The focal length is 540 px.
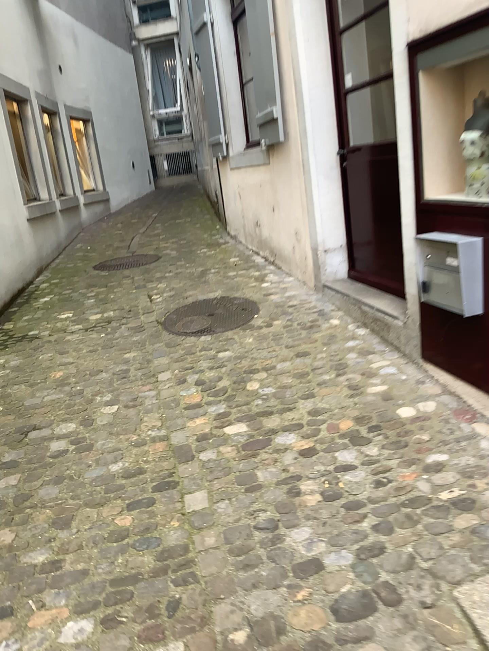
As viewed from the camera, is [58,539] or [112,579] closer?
[112,579]

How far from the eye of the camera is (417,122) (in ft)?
7.91

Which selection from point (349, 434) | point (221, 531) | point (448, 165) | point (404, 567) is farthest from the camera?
point (448, 165)

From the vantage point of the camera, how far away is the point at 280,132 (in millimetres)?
4156

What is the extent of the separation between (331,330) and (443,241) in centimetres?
114

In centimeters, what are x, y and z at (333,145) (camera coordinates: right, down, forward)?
(62, -119, 371)

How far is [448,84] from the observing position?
240 centimetres

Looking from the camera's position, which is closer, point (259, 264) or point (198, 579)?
point (198, 579)

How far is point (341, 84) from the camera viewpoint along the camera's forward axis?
11.8 feet

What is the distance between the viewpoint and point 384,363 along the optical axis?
2.86 meters

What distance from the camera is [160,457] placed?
238 centimetres

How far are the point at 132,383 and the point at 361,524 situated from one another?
161cm

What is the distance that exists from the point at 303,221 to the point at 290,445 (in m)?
2.13

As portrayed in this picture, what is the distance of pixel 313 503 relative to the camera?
1.98m

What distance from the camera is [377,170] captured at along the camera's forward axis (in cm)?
333

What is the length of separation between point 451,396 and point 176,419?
1297 millimetres

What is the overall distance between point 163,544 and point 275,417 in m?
0.84

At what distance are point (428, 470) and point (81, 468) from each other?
145 centimetres

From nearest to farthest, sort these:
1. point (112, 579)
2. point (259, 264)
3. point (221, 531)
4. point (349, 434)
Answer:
point (112, 579), point (221, 531), point (349, 434), point (259, 264)

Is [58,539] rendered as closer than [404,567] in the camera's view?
No

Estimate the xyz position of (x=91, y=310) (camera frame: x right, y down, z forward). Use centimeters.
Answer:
(-121, -6, 432)

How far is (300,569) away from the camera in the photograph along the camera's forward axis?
1.72 meters

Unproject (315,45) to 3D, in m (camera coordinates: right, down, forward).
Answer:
(0.47, -1.77, 3.53)
